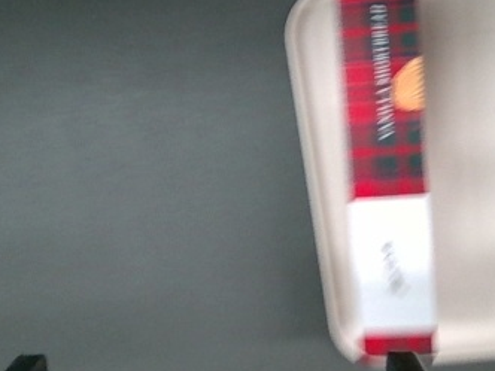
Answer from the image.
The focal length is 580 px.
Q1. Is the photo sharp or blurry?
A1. It is somewhat blurry, especially toward the lower right.

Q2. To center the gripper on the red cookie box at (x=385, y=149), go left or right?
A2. Compared with the jaws, the red cookie box at (x=385, y=149) is off to the right.

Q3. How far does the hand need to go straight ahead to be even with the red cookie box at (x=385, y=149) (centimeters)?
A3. Measured along the approach axis, the fingertips are short of the red cookie box at (x=385, y=149) by 13.5 centimeters.

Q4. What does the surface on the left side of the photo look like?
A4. A plain dark grey surface

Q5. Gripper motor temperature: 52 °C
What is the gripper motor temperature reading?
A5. 52 °C

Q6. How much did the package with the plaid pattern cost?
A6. The photo can't tell me that.

